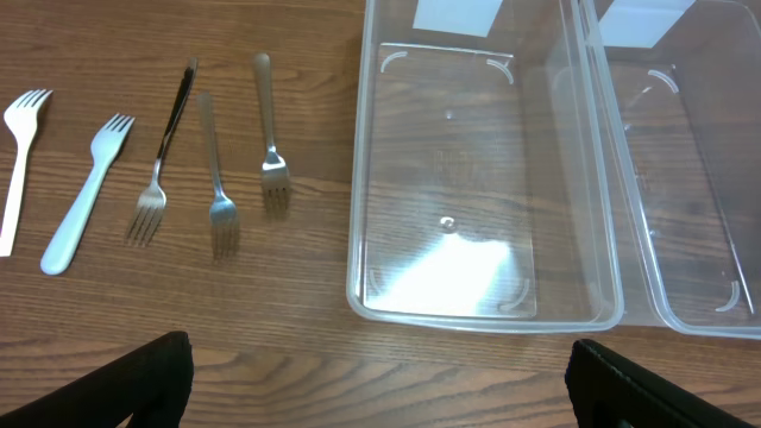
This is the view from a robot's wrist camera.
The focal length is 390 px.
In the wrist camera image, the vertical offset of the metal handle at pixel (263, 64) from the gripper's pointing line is 1.4 inches up.
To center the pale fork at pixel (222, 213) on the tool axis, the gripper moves 5.7 inches to the left and 3.2 inches down.
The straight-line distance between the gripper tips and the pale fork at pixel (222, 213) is 11.6 inches.
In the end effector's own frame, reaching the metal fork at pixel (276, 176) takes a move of 3.9 inches to the left, 2.1 inches down and 10.6 inches forward.
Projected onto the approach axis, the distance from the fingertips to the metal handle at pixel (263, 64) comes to 14.3 inches.
